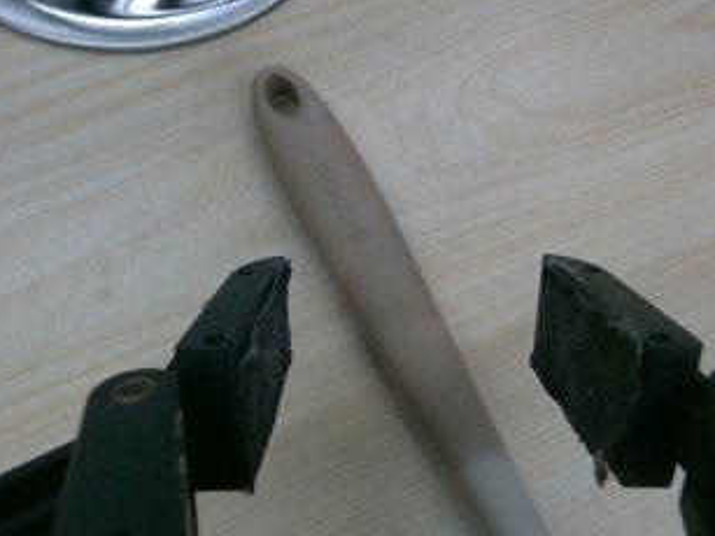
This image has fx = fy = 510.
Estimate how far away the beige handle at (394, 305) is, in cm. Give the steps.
Actual span ≈ 2.0 cm
Opposite edges: (363, 323), (426, 288)
Span in the image = √((426 − 363)² + (323 − 288)²) = 72 px
Depth = focal length × actual span / span in the image = 510 × 2.0 / 72 = 14.2 cm
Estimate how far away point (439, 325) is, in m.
0.145
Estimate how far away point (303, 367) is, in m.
0.146
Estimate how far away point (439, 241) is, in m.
0.155
